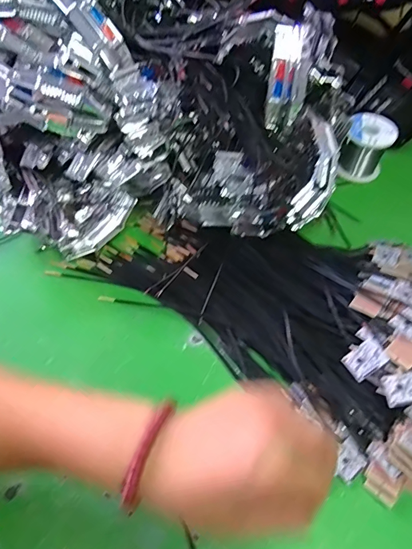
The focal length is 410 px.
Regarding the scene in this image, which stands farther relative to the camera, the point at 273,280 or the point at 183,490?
the point at 273,280

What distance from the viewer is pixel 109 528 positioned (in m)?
0.320

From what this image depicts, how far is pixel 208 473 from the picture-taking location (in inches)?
8.82

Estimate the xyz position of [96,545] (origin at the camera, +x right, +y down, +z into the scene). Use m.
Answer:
(-0.084, 0.207, 0.313)

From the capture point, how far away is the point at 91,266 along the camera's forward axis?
0.453 metres

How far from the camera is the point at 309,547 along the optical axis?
31.8 centimetres

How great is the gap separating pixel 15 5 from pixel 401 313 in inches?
17.92

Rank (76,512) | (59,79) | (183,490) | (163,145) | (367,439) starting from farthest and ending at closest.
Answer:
(163,145)
(59,79)
(367,439)
(76,512)
(183,490)

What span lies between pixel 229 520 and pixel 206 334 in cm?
19.9

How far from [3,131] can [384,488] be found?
53.6 centimetres

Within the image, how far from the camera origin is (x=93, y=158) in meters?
0.438

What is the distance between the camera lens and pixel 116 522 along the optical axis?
0.322 m

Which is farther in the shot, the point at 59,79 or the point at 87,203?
the point at 87,203

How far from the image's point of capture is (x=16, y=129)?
479mm

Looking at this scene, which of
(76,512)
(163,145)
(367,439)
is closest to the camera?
(76,512)

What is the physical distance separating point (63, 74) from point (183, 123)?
124mm

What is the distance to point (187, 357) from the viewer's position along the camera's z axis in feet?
1.322

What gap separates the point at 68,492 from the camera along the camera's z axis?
13.13 inches

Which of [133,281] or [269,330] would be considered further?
[133,281]

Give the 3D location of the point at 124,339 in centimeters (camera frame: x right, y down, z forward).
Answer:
(-8.1, 6.5, 40.7)

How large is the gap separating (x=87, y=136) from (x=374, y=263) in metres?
0.329

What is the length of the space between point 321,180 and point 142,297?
22.6 cm

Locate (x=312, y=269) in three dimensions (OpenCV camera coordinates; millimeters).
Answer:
(112, -6, 430)
